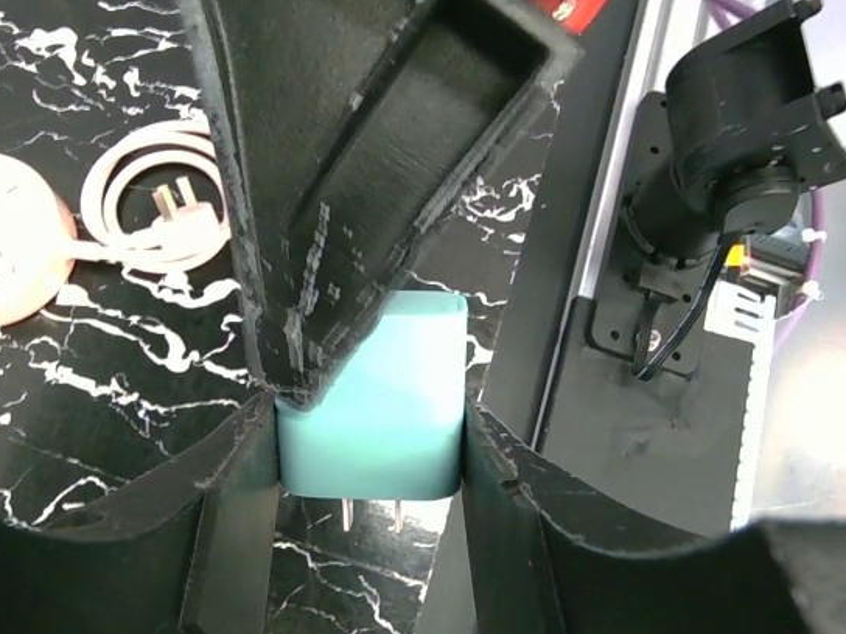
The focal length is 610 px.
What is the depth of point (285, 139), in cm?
10.4
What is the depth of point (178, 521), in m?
0.07
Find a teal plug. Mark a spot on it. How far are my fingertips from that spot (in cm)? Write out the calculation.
Where the fingertips would meet: at (373, 418), depth ≈ 14.9 cm
Teal plug: at (381, 438), depth ≈ 12.8 cm
Ahead = object depth − fingertip depth = 12.8 − 14.9 = -2.1 cm
Right of the fingertips ≈ 0.2 cm
Down from the fingertips ≈ 0.2 cm
Straight-line distance = √(ahead² + right² + down²) = √((-2.1)² + 0.2² + 0.2²) = 2.1 cm
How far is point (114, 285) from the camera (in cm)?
36.9
